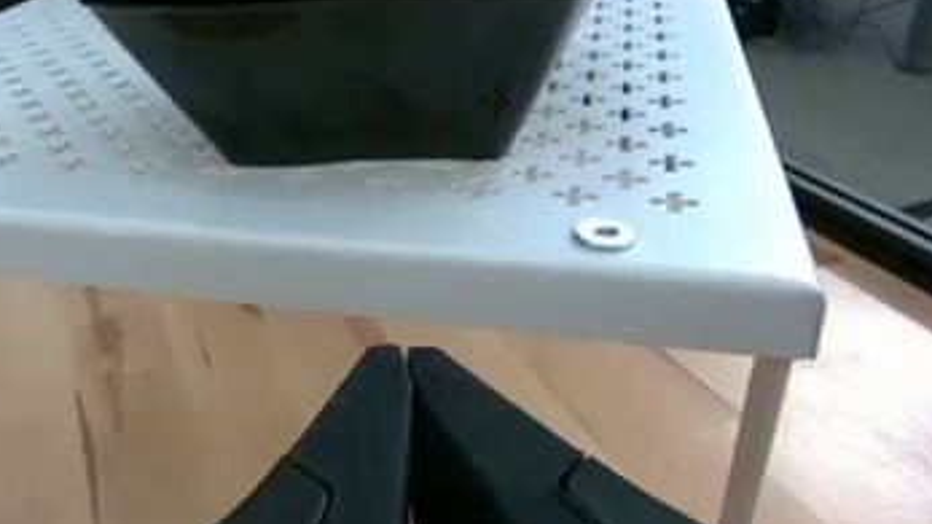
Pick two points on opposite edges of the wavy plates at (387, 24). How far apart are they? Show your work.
Real size: about 7.6 cm
Edge pixels: (109, 30), (574, 21)
Size in pixels = sqrt((574 - 109)^2 + (30 - 21)^2) = 465 px
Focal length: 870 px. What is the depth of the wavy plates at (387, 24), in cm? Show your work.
Depth = focal length * real size / size in pixels = 870 * 7.6 / 465 = 14.2 cm
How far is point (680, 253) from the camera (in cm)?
12.9
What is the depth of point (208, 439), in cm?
32.9
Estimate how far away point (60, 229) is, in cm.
15.4
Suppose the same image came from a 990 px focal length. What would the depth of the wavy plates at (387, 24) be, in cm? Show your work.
Depth = focal length * real size / size in pixels = 990 * 7.6 / 465 = 16.2 cm
